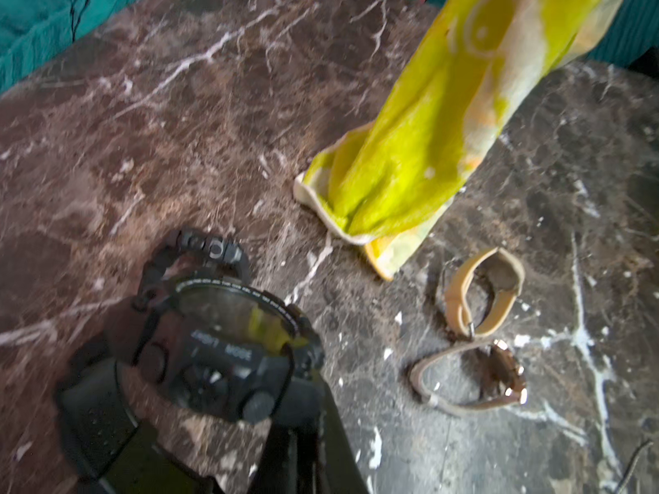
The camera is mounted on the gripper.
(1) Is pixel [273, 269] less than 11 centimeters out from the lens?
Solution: no
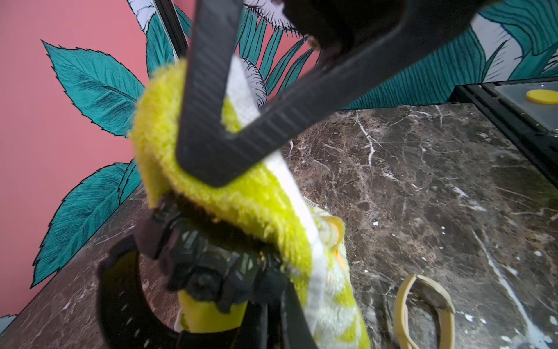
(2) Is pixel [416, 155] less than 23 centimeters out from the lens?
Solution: no
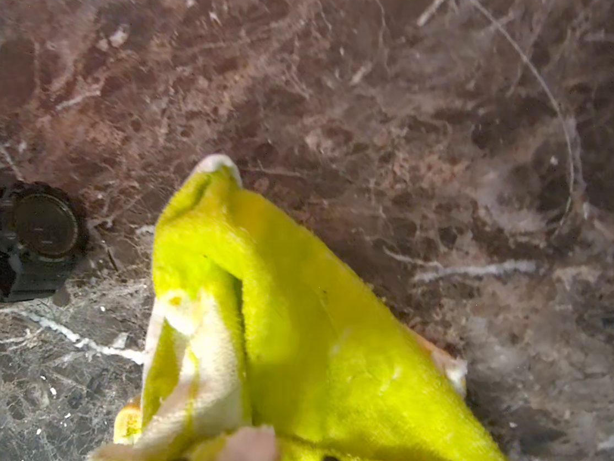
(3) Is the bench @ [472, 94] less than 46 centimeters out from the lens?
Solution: yes
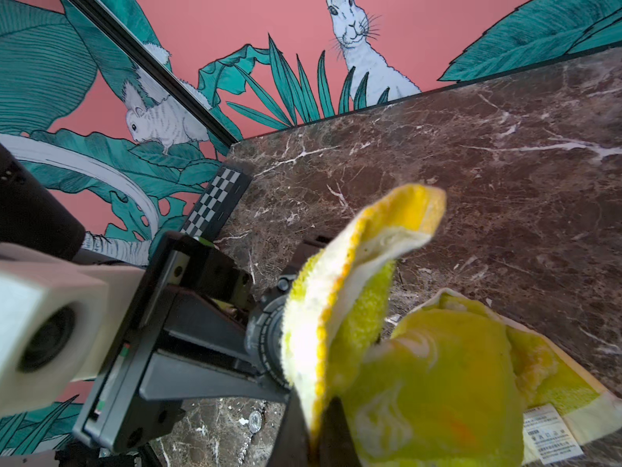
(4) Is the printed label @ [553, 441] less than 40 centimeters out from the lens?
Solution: yes
